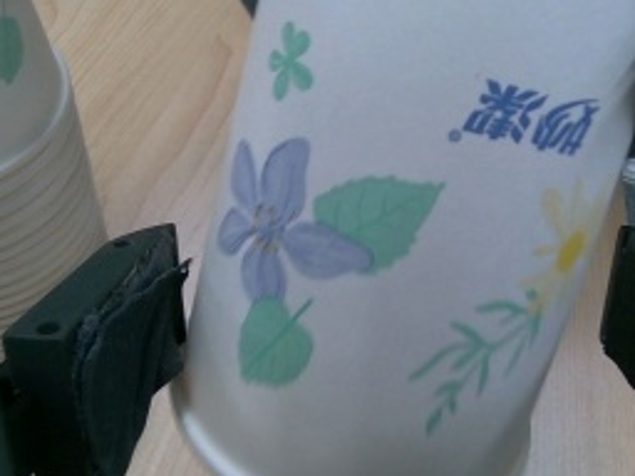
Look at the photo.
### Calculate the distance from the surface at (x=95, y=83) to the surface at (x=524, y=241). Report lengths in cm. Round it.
28 cm.

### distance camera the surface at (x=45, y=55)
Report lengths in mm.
136 mm.

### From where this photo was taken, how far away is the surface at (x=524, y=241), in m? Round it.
0.06 m.

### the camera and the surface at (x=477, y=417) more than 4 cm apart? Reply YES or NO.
YES.

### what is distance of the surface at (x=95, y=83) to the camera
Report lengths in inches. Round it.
11 in.

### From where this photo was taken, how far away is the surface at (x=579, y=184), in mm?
60 mm.

